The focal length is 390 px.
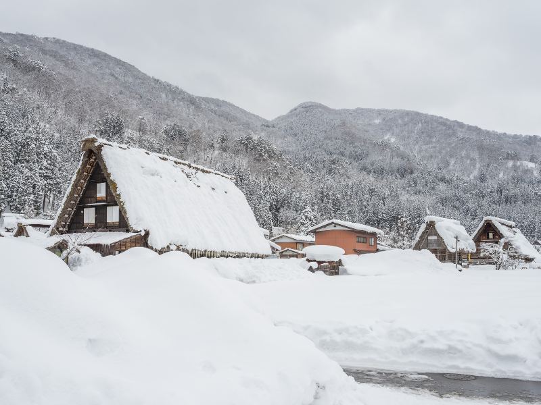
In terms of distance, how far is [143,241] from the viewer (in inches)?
827

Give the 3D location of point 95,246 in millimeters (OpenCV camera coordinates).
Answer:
(-9721, 2425, 21438)

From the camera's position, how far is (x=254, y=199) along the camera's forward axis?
7400 cm

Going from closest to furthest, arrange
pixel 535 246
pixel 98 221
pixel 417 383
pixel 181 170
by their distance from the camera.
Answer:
pixel 417 383 < pixel 98 221 < pixel 181 170 < pixel 535 246

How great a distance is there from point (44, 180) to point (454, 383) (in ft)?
206

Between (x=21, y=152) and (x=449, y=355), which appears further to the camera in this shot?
(x=21, y=152)

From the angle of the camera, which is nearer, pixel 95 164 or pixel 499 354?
pixel 499 354

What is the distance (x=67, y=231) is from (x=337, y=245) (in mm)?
34261

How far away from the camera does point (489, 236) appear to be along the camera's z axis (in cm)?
4962

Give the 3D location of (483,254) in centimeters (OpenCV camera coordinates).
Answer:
(2598, 640, 4709)

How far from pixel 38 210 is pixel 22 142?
10.5 m

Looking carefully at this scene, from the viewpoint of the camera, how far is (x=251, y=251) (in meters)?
27.8

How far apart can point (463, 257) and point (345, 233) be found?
50.4ft

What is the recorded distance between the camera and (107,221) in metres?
22.7

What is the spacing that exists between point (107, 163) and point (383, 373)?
19028 mm

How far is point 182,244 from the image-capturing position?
72.4 feet

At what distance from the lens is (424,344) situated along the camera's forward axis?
9812 millimetres

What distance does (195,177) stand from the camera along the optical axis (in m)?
28.6

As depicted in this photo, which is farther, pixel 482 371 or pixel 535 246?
pixel 535 246

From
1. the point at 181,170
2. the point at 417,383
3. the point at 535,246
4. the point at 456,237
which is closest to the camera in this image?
the point at 417,383

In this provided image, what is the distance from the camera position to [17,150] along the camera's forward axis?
55844 millimetres

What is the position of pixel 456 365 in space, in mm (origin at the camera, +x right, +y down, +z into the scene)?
(4401, 3872, 9141)

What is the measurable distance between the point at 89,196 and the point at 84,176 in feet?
4.10
